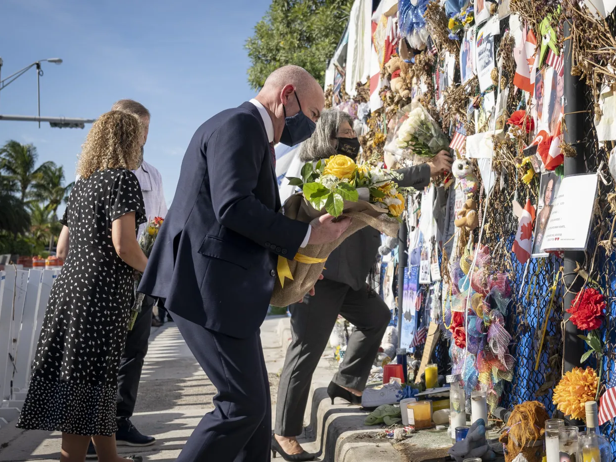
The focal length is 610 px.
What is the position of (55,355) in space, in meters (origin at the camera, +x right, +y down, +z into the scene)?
(-1.35, 0.67, 3.26)

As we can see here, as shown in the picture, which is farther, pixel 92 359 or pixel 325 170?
pixel 92 359

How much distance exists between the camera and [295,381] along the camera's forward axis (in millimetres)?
3912

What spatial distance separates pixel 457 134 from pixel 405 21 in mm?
1575

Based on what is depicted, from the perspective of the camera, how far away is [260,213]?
2346mm

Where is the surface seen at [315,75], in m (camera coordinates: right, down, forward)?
(0.19, -3.95, 15.51)

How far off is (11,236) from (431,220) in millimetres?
61907

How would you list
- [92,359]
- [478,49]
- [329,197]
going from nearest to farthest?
1. [329,197]
2. [92,359]
3. [478,49]

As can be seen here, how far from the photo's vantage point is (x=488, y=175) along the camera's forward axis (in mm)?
3859

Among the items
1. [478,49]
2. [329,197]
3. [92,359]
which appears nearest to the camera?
[329,197]

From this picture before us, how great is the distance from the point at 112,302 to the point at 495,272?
2.23 m

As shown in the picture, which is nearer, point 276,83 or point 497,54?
point 276,83

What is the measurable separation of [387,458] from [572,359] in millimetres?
1092

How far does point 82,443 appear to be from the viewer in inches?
128

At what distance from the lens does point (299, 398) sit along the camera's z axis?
3920 millimetres

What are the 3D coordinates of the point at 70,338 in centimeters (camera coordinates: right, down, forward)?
(-125, 57, 322)

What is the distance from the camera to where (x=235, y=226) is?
2331mm

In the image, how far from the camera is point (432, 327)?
15.7 ft

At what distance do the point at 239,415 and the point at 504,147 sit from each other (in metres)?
2.26

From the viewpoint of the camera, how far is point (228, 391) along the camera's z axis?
237cm

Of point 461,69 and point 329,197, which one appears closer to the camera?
point 329,197

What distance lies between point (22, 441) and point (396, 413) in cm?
279

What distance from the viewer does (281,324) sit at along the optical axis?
10.6 m
